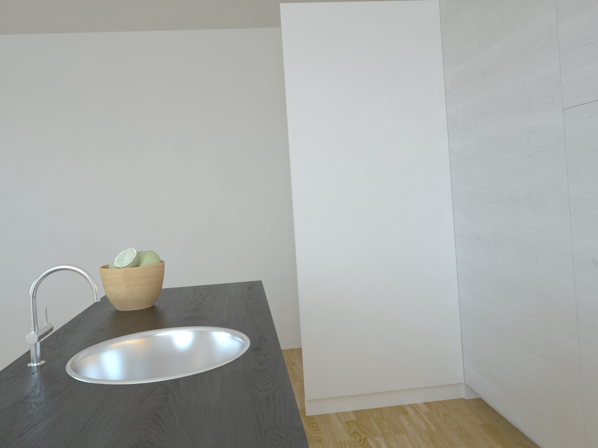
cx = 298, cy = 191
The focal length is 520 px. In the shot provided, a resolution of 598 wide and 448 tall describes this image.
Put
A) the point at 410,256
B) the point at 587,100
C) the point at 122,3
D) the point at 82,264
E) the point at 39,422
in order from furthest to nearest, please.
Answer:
the point at 82,264 > the point at 122,3 > the point at 410,256 > the point at 587,100 > the point at 39,422

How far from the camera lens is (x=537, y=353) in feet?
7.52

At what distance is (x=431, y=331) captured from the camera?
10.1 feet

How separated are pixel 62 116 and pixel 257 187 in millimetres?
1655

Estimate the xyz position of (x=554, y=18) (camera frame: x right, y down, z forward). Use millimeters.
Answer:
(1001, -676, 2024)

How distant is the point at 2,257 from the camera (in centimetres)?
408

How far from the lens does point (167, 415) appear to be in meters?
0.82

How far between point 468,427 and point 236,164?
2.58m

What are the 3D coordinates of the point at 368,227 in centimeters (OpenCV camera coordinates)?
(41, 21, 304)

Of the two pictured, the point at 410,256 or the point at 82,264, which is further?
the point at 82,264

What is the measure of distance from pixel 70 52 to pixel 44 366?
3625 millimetres

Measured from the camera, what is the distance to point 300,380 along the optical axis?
3.58 metres

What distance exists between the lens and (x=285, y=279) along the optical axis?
4334 millimetres

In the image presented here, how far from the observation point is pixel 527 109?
2.25 meters

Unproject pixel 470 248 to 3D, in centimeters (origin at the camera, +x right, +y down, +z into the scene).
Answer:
(96, 32, 289)

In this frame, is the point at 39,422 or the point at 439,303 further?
the point at 439,303

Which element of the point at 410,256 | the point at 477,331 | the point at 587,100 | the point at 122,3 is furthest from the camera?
the point at 122,3

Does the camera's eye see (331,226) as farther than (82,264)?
No

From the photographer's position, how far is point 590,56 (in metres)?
1.84

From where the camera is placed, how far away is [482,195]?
2.71m

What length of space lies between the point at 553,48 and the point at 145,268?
174 cm

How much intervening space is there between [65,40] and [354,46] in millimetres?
2491

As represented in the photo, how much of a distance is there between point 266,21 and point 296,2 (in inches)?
18.3
